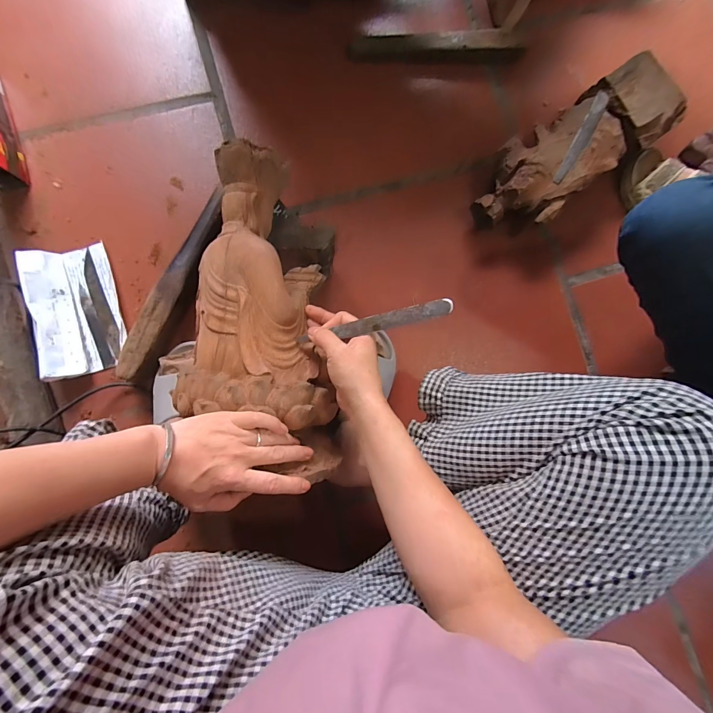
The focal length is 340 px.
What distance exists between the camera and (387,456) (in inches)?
13.42

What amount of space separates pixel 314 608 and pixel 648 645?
2.489ft

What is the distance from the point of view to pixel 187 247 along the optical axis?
1.846ft

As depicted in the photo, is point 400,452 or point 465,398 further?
point 465,398

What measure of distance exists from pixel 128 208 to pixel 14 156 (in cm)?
19.5

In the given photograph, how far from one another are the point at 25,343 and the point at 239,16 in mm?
707

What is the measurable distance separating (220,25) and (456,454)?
867 mm

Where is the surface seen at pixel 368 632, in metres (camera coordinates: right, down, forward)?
(0.009, 0.221, 0.273)

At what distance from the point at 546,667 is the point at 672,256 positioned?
388 mm

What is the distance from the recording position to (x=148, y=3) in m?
0.648

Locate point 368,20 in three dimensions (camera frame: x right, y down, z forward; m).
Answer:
(0.024, -0.658, 0.668)

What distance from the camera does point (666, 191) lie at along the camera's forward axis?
0.354 m

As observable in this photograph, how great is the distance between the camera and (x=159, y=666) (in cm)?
22.6

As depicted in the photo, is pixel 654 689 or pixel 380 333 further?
pixel 380 333

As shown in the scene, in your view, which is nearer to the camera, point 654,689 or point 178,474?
point 654,689

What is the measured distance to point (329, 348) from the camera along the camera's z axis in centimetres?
35.6

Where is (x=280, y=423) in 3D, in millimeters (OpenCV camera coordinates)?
(-80, 70, 360)

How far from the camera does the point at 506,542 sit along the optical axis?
1.067 feet

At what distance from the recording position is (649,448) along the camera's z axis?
0.272 m

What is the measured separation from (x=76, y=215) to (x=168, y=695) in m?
0.718

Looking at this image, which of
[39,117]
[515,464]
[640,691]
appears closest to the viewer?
[640,691]

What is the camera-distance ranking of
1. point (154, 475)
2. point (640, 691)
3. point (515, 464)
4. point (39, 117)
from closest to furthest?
point (640, 691) → point (154, 475) → point (515, 464) → point (39, 117)

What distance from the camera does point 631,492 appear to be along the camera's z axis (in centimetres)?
27.3
